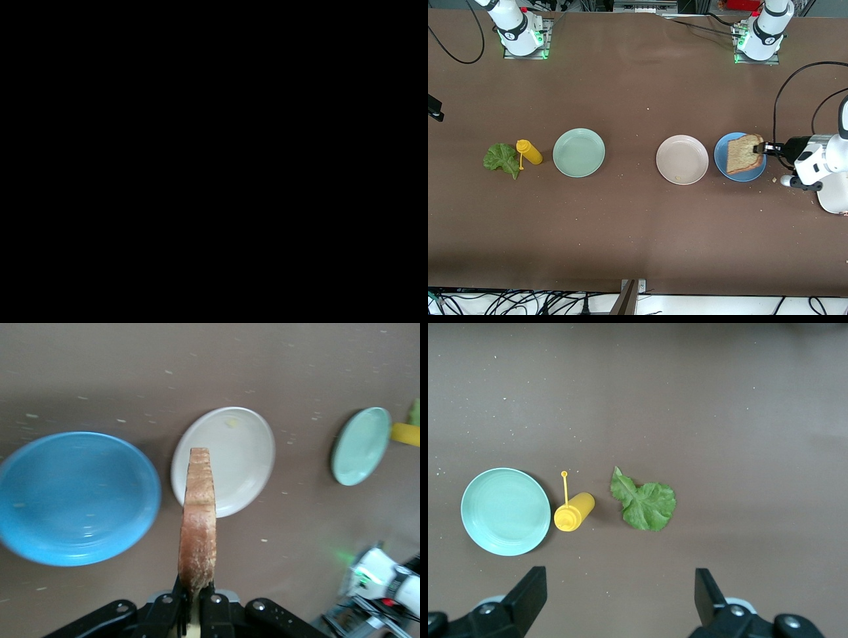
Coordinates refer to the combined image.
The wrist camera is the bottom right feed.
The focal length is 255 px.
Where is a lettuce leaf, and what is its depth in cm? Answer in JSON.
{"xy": [645, 504], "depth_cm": 56.9}
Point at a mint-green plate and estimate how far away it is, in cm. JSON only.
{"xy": [506, 512], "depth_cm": 57.4}
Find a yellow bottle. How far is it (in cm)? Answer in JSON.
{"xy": [573, 513], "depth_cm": 43.0}
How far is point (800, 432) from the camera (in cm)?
55.9
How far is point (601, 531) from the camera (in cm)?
58.6
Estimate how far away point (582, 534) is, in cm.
58.7
